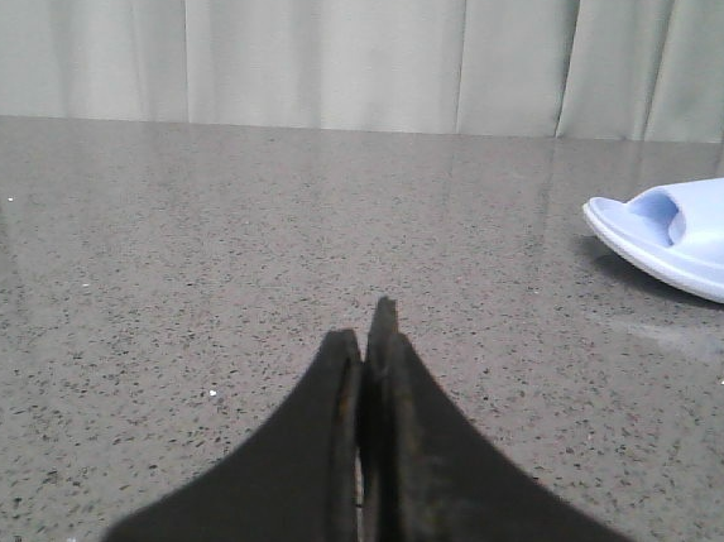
Q: Estimate how far from the lens the spot at (497, 426) is. Spell it out.
A: twenty-five centimetres
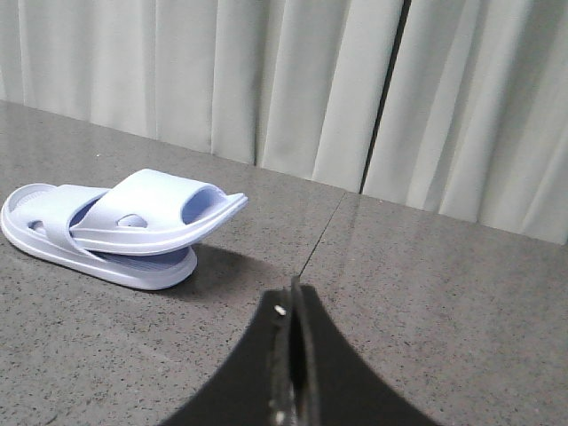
Q: Estimate how far from the lens the spot at (31, 319) is. Spell it out.
A: thirty-seven centimetres
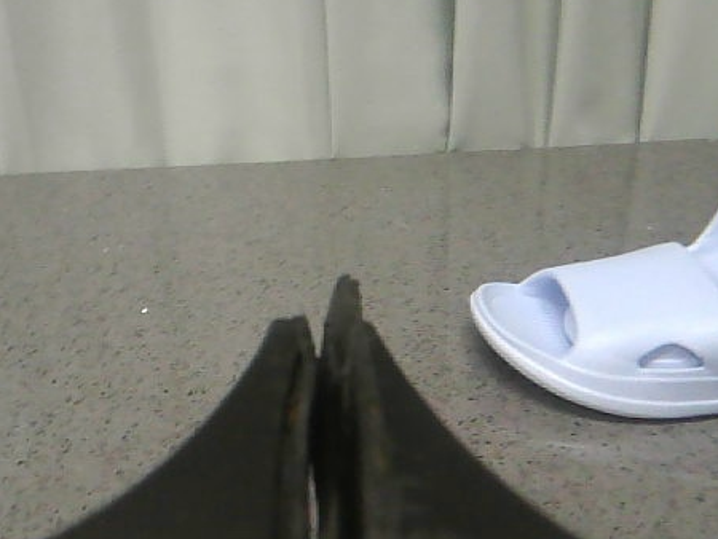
Q: Estimate how far from the lens the spot at (463, 225) is. Spell it out.
A: sixty-two centimetres
